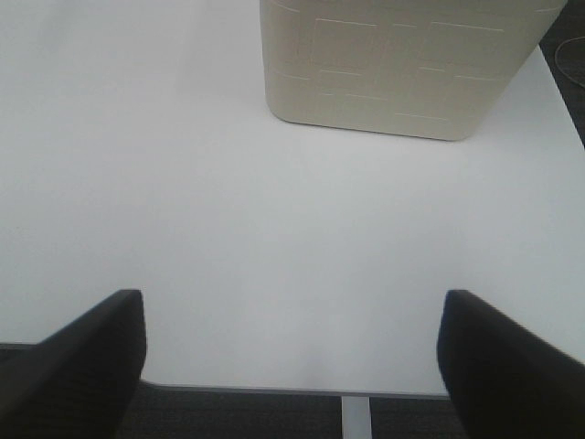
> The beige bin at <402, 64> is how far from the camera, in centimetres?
38.1 centimetres
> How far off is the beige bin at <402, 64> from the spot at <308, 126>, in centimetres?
12.4 centimetres
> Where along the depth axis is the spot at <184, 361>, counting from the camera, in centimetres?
33.0 centimetres
